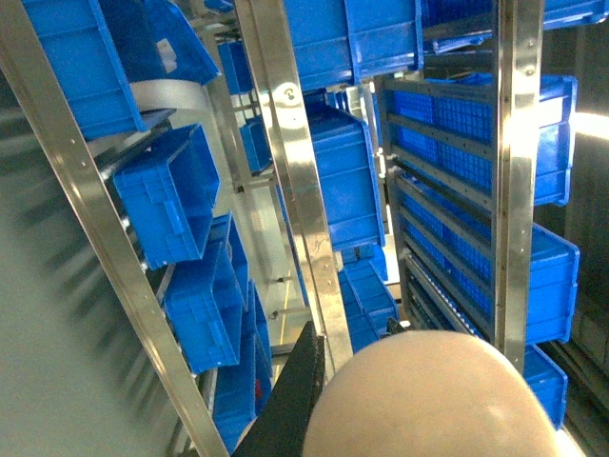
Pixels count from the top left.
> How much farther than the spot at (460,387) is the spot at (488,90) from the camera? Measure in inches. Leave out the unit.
38.2
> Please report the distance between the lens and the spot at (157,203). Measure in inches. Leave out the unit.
43.5
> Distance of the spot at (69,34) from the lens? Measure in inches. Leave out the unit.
33.3
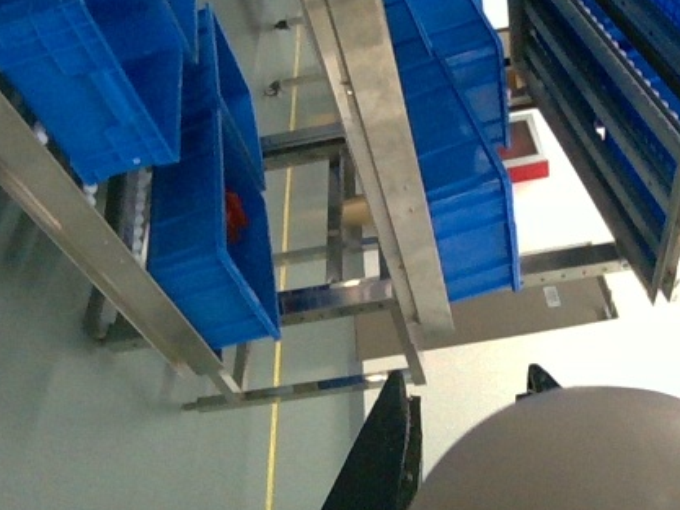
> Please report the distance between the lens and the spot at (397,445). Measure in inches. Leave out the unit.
3.6
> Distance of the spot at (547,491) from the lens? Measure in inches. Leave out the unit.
2.8
